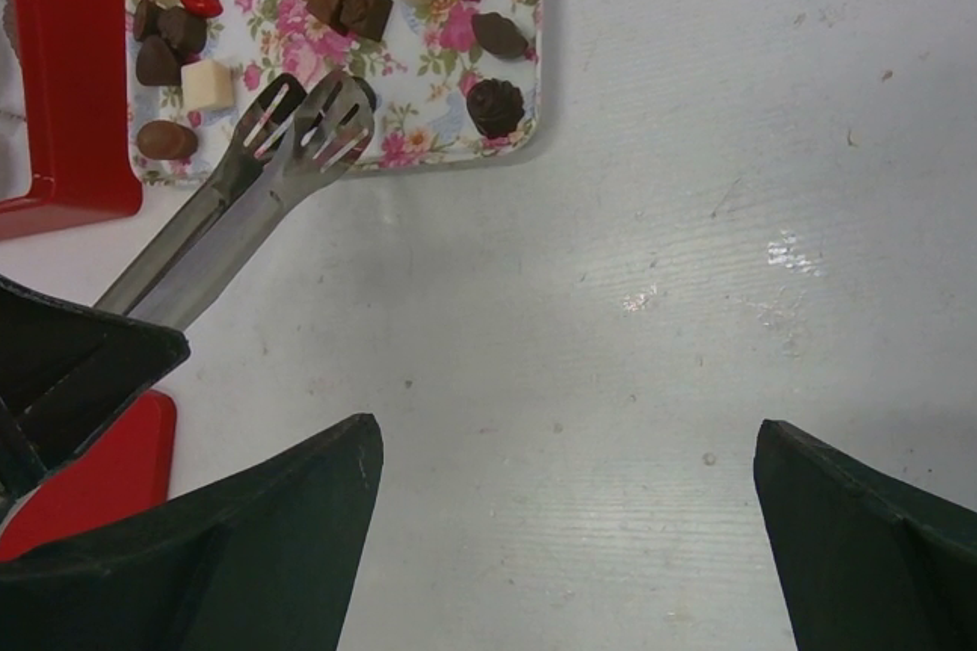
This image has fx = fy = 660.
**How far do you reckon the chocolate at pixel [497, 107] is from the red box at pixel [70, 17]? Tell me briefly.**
Roughly 30.1 cm.

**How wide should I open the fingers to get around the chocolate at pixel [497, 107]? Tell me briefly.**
It's about 2.8 cm across.

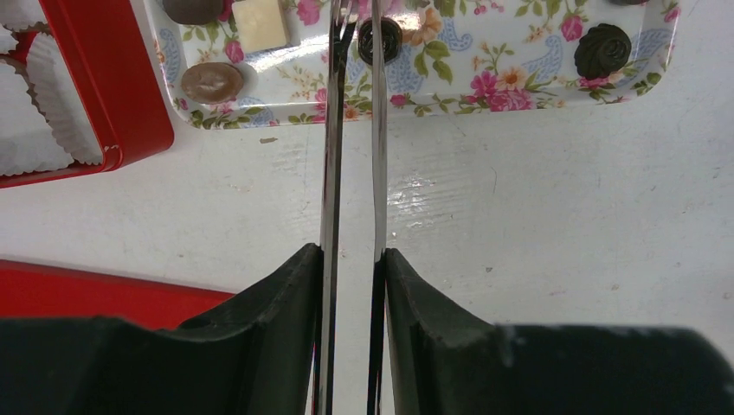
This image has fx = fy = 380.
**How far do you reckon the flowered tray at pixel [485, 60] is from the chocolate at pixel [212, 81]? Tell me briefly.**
Roughly 16.5 cm.

